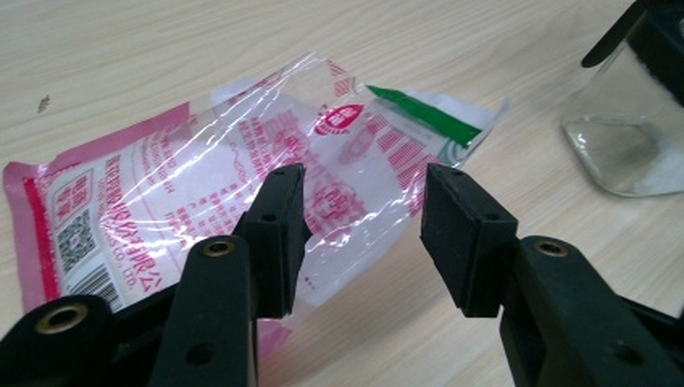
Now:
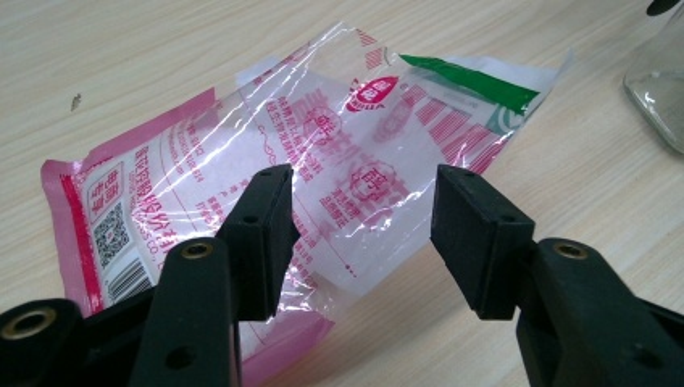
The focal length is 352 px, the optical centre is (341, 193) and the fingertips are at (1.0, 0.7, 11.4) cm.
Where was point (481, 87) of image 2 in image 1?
[435, 121]
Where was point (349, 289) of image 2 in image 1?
[307, 300]
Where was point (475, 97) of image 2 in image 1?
[429, 129]
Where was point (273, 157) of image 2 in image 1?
[242, 173]
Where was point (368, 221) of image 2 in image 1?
[328, 237]
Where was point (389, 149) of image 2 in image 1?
[351, 171]
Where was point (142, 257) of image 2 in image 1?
[108, 263]
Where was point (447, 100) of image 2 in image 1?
[405, 130]
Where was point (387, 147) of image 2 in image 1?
[350, 169]
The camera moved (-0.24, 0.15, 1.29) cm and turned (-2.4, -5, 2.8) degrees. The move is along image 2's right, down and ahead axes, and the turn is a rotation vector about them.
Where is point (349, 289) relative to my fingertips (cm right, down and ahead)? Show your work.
Same point in image 1: (307, 300)
Lens distortion: small
With the camera's turn undone = (307, 300) rotated by (2.4, 5, -2.8) degrees = (343, 284)
Parallax in x = 343 - 349 = -6 px, too small to triangulate
Depth ~ 13.9 cm
Right of the camera = (x - centre x) * depth / focal length = (349 - 341) * 13.9 / 352 = 0.3 cm
Down from the camera = (y - centre y) * depth / focal length = (289 - 193) * 13.9 / 352 = 3.8 cm
Offset = (right, down, depth) - fingertips = (0.3, 3.8, 13.9) - (1.0, 0.7, 11.4) = (-0.7, 3.1, 2.5) cm
Would the fingertips close on that exact spot? no
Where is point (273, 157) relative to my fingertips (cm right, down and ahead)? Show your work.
Same point in image 1: (242, 173)
Lens distortion: small
With the camera's turn undone = (242, 173) rotated by (2.4, 5, -2.8) degrees = (273, 163)
Parallax in y = 163 - 157 = 6 px, too small to triangulate
Depth ~ 15.9 cm
Right of the camera = (x - centre x) * depth / focal length = (273 - 341) * 15.9 / 352 = -3.1 cm
Down from the camera = (y - centre y) * depth / focal length = (157 - 193) * 15.9 / 352 = -1.6 cm
Offset = (right, down, depth) - fingertips = (-3.1, -1.6, 15.9) - (1.0, 0.7, 11.4) = (-4.1, -2.3, 4.5) cm
Would the fingertips close on that exact spot? no
